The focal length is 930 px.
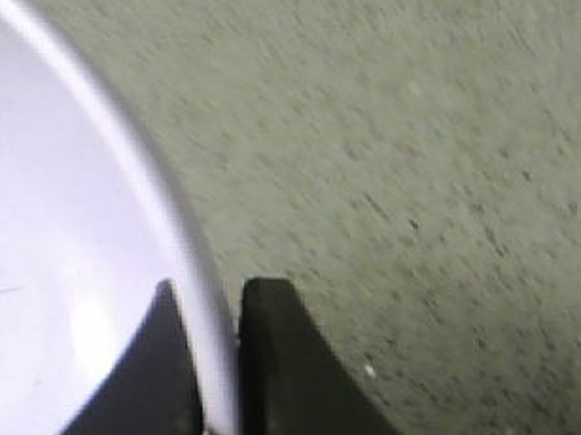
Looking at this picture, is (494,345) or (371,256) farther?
(371,256)

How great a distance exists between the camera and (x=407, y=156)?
1.318 ft

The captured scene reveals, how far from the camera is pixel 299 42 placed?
17.55 inches

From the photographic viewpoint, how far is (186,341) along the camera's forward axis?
100mm

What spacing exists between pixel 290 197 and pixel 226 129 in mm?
50

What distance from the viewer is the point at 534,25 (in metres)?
0.416

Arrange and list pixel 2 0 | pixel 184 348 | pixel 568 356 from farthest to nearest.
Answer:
1. pixel 568 356
2. pixel 2 0
3. pixel 184 348

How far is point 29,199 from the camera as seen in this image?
0.163m

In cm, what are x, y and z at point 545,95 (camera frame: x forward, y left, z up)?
(39.9, -10.6, 5.1)

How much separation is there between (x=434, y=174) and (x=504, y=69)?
0.195ft

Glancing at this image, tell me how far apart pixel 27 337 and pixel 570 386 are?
0.743 feet

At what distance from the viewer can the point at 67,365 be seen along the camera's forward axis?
166mm

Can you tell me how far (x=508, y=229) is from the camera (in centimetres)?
37.3

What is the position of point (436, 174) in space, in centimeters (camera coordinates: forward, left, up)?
(39.3, -6.0, 1.8)

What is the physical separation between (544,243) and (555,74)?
8.0 cm

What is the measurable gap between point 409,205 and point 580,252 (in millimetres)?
67

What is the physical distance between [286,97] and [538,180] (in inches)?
4.69

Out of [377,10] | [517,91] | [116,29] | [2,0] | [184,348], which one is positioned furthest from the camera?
[116,29]

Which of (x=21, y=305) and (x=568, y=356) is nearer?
(x=21, y=305)

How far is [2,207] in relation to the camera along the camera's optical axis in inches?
6.54

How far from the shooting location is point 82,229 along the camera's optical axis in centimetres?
15.9

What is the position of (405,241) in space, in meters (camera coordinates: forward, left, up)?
(0.383, -0.046, -0.009)

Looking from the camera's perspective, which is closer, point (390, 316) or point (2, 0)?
point (2, 0)
